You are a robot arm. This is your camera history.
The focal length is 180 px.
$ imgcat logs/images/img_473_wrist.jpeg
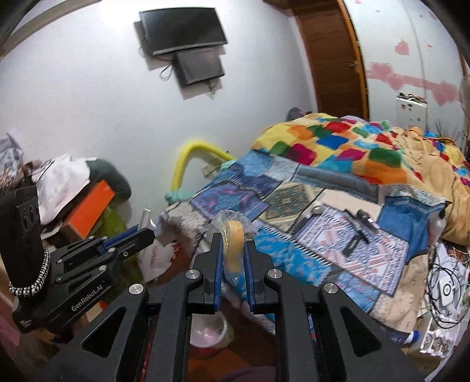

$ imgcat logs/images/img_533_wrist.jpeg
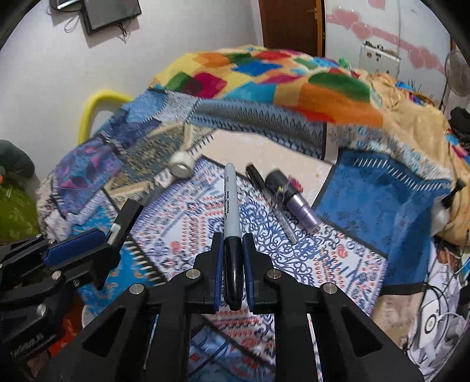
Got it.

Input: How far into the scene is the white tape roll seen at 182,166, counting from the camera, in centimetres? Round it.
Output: The distance between the lens and the white tape roll seen at 182,166 is 25 centimeters.
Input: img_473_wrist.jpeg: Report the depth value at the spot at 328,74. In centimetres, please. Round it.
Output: The range from the camera to the spot at 328,74 is 201 centimeters.
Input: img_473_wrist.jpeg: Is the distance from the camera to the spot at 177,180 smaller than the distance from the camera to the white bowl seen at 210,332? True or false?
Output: False.
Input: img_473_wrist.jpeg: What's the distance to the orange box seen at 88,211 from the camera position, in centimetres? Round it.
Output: From where the picture was taken, the orange box seen at 88,211 is about 54 centimeters away.
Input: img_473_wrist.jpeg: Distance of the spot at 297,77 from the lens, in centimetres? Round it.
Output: The depth of the spot at 297,77 is 213 centimeters.
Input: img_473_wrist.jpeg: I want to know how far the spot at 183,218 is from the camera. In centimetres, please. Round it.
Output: The depth at the spot at 183,218 is 63 centimeters.
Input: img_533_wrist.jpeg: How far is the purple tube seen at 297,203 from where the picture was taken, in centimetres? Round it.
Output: In camera coordinates, the purple tube seen at 297,203 has a depth of 19 centimeters.
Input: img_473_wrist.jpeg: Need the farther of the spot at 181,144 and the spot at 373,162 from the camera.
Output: Between the spot at 181,144 and the spot at 373,162, the greater distance from the camera belongs to the spot at 181,144.
